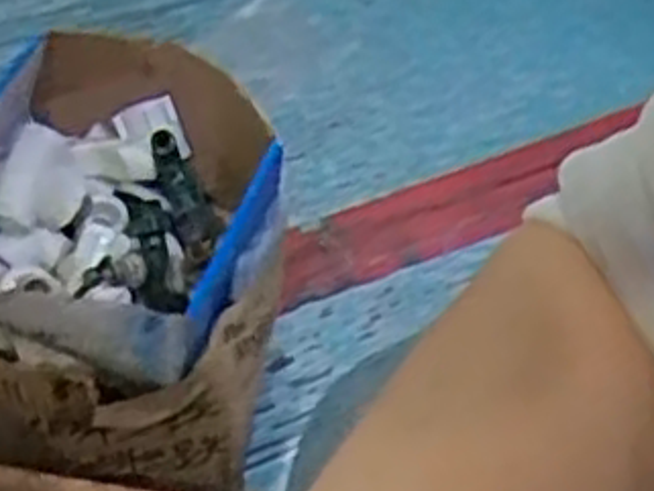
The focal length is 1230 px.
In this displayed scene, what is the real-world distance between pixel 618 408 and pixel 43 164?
666mm

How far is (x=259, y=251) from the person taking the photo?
0.899m

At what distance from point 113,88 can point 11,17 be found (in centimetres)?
87.6

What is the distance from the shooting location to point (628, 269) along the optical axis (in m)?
0.334

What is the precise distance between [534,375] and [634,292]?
0.042m

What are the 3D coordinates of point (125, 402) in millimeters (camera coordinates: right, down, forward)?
(-142, 111, 859)

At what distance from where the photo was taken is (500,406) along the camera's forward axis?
0.304 metres

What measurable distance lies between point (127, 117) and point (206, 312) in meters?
0.196

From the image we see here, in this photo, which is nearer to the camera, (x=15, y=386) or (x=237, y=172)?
(x=15, y=386)

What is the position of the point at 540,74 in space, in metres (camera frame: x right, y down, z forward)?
(0.248, -0.198, 1.455)

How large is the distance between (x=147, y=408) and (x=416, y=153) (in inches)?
22.84

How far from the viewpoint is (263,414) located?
40.99 inches

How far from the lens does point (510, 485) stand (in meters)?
0.289

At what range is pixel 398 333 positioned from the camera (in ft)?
3.684

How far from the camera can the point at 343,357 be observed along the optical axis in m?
1.093

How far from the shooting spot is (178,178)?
93.2 centimetres

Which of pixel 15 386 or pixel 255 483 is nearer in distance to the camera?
pixel 15 386

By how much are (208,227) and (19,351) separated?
18.0cm

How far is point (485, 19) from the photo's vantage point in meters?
1.636

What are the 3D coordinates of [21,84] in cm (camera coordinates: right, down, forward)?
(-23.7, -12.4, 96.4)
